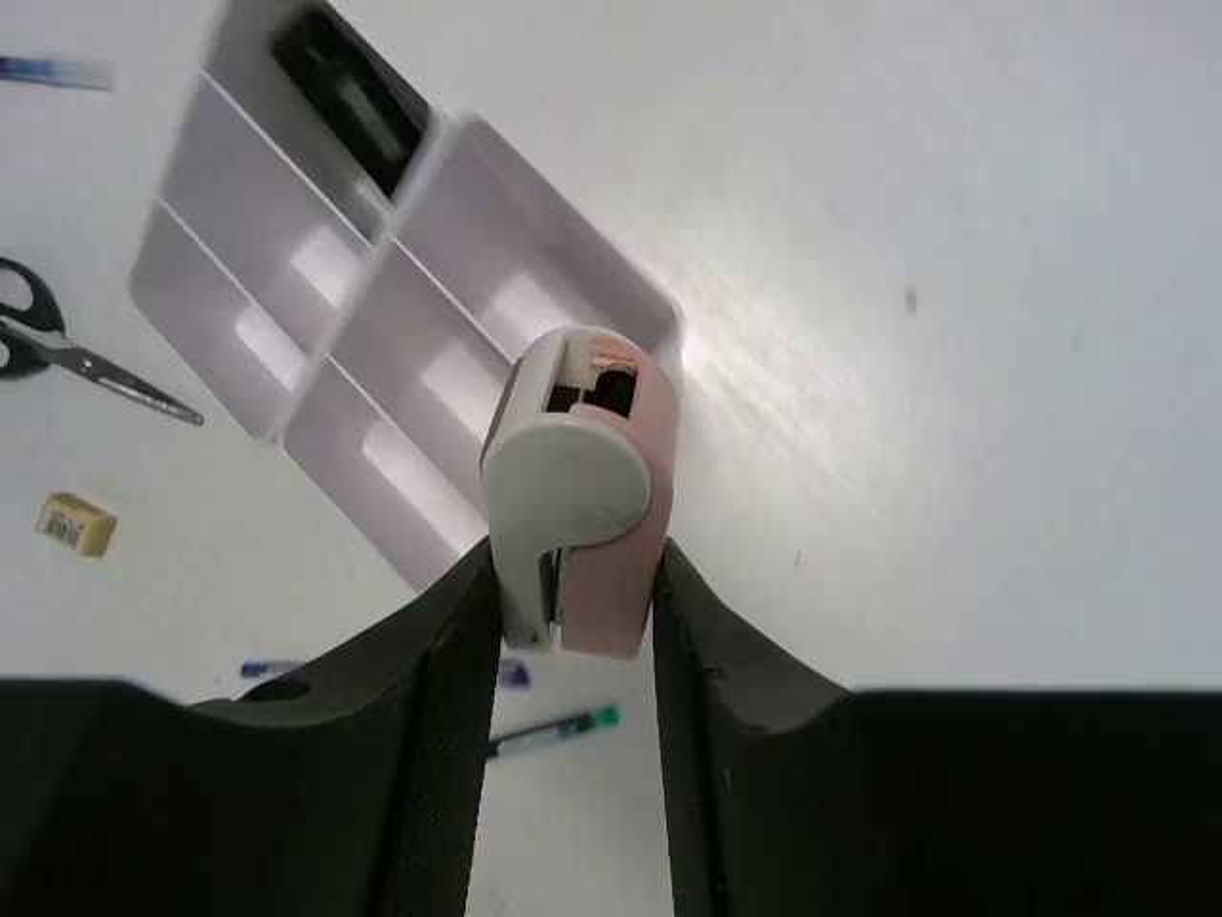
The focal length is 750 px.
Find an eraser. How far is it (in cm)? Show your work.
Location: (69, 520)
Endpoints: (45, 506), (108, 541)
Apparent span = sqrt((108 - 45)**2 + (541 - 506)**2) = 72 px
Real span ~ 3.6 cm
Distance = focal length * real span / apparent span = 750 * 3.6 / 72 = 37.5 cm
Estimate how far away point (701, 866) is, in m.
0.079
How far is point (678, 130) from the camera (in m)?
0.350
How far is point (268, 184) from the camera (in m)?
0.322
